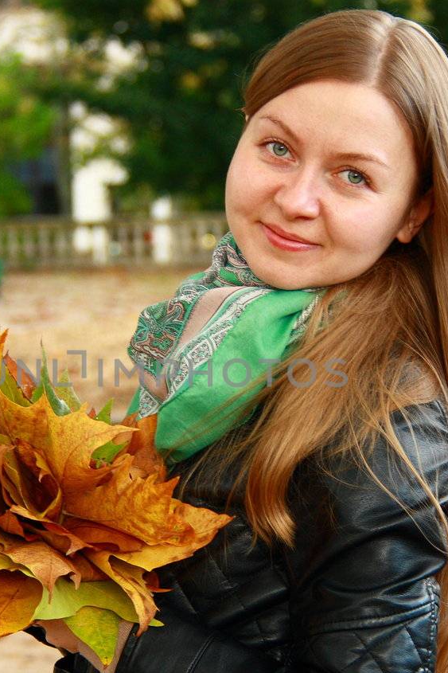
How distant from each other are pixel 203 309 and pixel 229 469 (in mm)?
270

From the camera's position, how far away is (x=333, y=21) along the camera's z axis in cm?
204

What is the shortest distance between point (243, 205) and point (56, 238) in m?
33.1

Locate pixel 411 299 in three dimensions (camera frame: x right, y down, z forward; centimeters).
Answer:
(25, -5, 201)

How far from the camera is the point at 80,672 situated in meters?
1.97

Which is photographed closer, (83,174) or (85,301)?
(85,301)

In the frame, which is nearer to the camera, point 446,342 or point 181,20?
point 446,342

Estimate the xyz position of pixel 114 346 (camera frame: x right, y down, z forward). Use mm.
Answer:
(-928, 81, 12559)

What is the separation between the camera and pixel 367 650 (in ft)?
5.64

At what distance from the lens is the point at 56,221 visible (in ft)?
115

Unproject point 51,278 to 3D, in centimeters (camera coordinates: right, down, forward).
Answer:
(-348, -117, 2994)

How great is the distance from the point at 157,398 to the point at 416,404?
41cm

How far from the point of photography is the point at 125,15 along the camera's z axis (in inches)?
1253

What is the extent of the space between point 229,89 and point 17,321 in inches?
523

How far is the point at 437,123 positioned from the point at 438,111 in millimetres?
18

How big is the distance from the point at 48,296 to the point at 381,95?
2248 centimetres

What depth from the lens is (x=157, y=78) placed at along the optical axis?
3167 cm

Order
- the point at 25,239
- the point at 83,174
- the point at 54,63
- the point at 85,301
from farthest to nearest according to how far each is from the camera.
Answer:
1. the point at 83,174
2. the point at 54,63
3. the point at 25,239
4. the point at 85,301

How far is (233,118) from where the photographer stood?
103ft

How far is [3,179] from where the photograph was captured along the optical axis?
131 ft

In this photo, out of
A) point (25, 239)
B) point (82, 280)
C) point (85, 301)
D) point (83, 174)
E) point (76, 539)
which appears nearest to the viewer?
point (76, 539)

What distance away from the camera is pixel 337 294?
2.00 meters

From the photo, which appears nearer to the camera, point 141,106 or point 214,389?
point 214,389
